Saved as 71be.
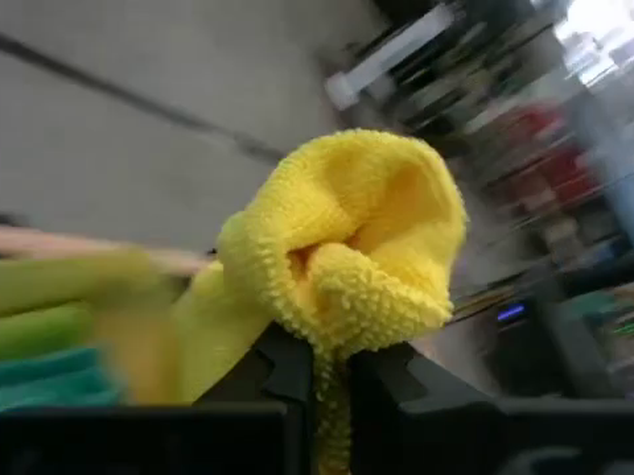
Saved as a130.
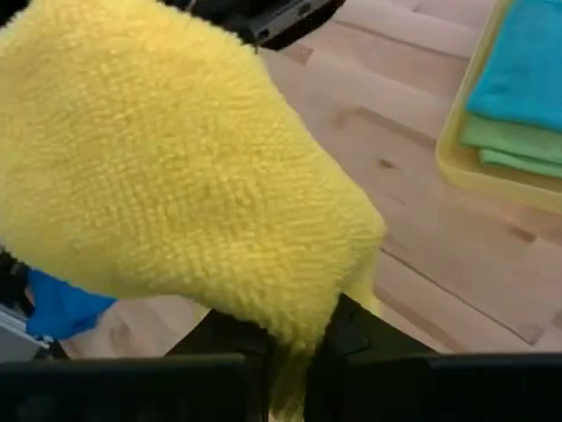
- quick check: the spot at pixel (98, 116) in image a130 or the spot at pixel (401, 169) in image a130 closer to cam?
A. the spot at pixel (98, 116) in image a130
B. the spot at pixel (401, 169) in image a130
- A
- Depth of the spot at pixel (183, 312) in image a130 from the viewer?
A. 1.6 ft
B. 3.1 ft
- A
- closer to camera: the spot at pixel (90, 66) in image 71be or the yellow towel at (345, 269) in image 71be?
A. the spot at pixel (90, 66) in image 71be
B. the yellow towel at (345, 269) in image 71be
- B
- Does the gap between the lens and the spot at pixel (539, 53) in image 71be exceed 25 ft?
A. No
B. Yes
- A
